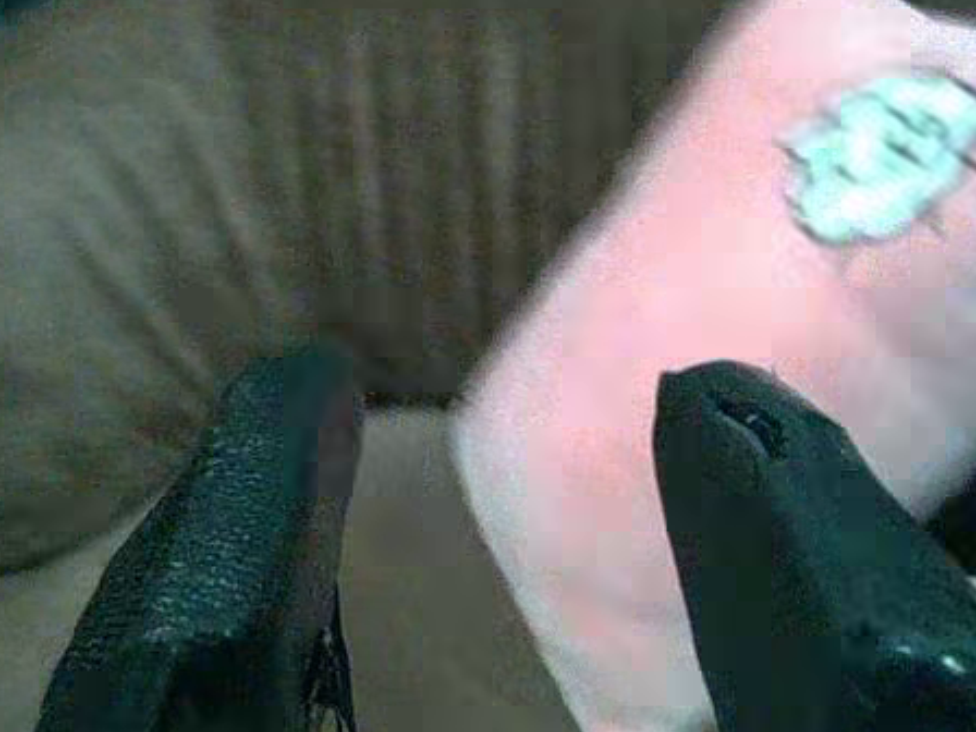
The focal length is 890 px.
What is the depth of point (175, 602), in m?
0.060
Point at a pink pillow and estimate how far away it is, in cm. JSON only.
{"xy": [865, 208], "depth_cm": 37.9}
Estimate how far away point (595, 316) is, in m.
0.477
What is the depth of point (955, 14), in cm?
49.5
